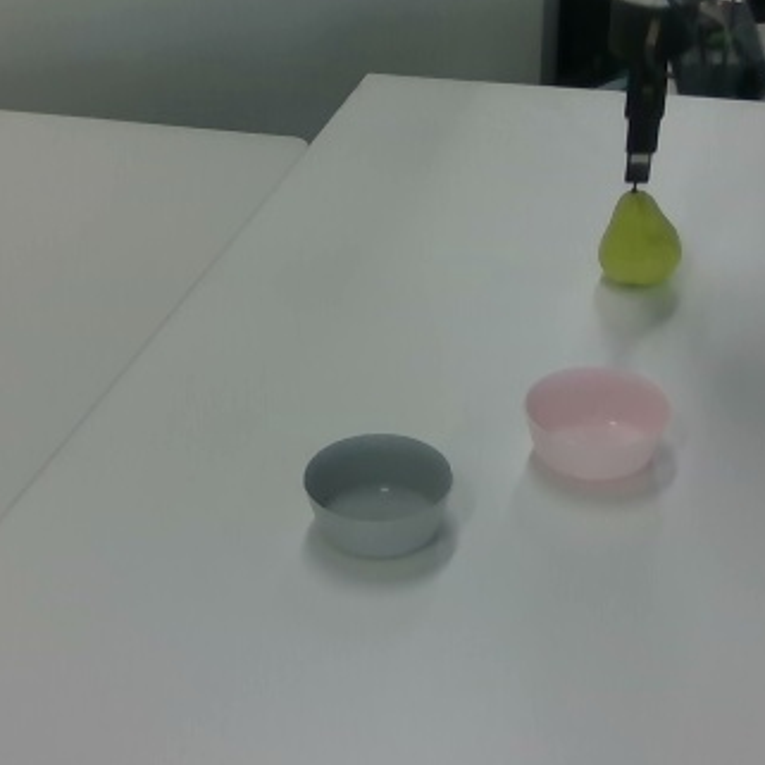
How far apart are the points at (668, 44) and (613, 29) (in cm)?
5.0
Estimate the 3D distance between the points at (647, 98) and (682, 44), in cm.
5.8
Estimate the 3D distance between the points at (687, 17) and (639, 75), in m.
0.06
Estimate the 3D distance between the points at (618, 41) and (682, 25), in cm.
5.6
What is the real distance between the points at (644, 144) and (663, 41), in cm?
8.8
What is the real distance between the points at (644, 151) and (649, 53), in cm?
8.3
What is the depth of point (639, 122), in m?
1.27
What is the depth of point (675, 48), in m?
1.26
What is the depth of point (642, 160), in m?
1.31
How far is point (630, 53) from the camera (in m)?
1.27
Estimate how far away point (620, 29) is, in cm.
126.3
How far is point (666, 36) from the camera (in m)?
1.25
